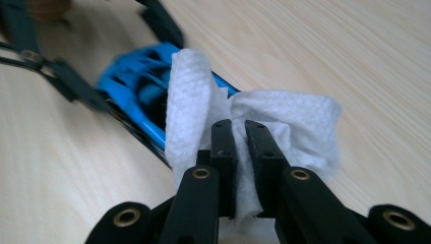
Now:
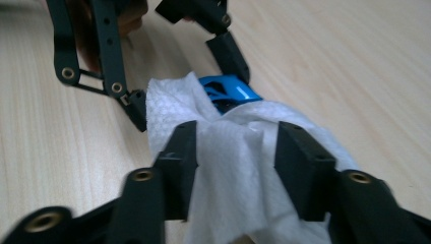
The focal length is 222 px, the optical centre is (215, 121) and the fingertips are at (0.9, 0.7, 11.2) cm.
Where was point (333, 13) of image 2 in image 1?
out of view
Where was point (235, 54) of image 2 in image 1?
[166, 20]
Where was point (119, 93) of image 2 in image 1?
[33, 60]
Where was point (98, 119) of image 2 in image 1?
[33, 100]
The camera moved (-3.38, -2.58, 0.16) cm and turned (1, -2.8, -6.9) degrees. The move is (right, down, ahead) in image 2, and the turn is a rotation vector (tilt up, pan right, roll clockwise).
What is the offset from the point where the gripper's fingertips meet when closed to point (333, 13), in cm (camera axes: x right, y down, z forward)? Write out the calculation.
Match in image 1: out of view, so can't triangulate
Depth ~ 26.2 cm
Right of the camera ~ 14.2 cm
Down from the camera ~ -12.9 cm
From the fingertips = (right, down, depth) - fingertips = (14.2, -12.9, 26.2) - (0.9, 0.7, 11.2) = (13.3, -13.6, 15.0) cm
If I closed now, would that point be between the fingertips? no
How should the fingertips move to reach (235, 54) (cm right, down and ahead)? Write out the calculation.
Match in image 1: (166, 20)
Lens distortion: small
With the camera's turn undone = (166, 20) rotated by (-1, 2.8, 6.9) degrees = (190, 21)
Disparity in x = 190 - 235 = -45 px
Pixels from centre = 190 - 215 = -25 px
Depth = (focal length * move right - pixels from centre * move ahead) / disparity = (222 * (-3.38) - (-25) * 0.16) / (-45) = (-750.36 - (-4)) / (-45) = -746.36 / (-45) = 16.6 cm
Right of the camera = (x - centre x) * depth / focal length = (235 - 215) * 16.6 / 222 = 1.5 cm
Down from the camera = (y - centre y) * depth / focal length = (54 - 121) * 16.6 / 222 = -5.0 cm
From the fingertips = (right, down, depth) - fingertips = (1.5, -5.0, 16.6) - (0.9, 0.7, 11.2) = (0.6, -5.7, 5.4) cm
If I closed now, would that point be between the fingertips? no
